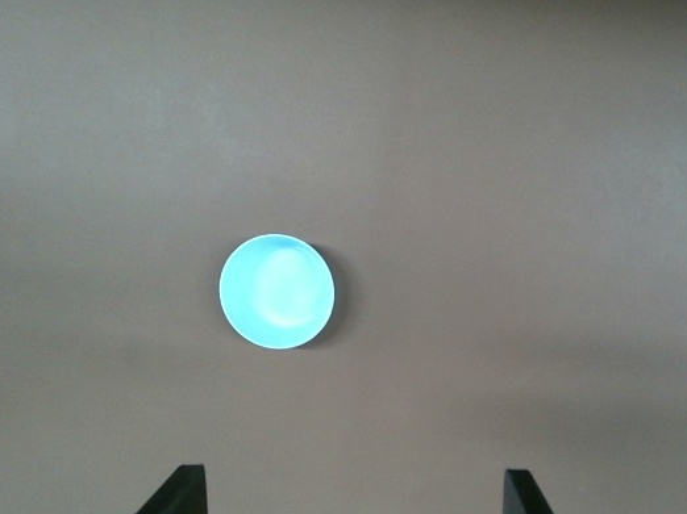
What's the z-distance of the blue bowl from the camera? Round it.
~22 in
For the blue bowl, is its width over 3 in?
yes
